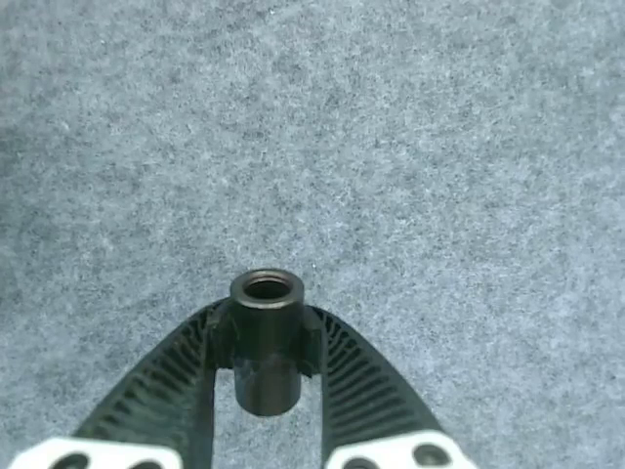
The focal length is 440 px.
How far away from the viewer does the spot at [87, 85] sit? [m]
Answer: 0.164
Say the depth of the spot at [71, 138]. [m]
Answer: 0.163
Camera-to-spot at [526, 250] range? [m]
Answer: 0.159
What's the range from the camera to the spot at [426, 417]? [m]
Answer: 0.083
